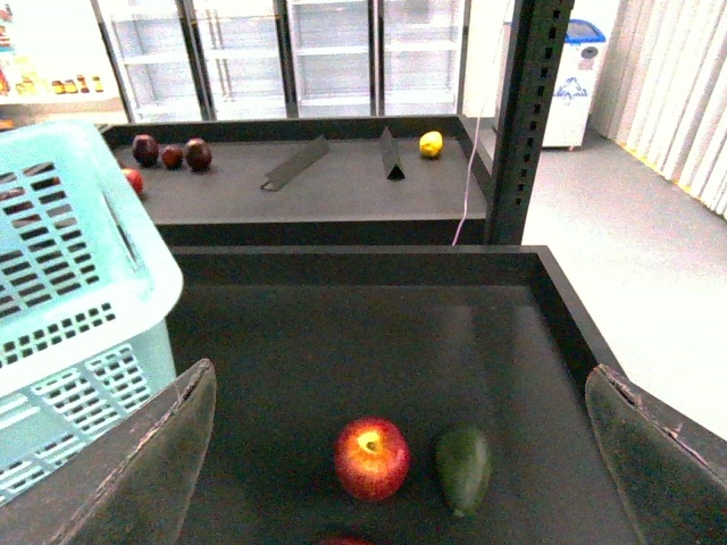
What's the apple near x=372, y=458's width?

0.078 meters

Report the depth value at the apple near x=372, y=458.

0.455 meters

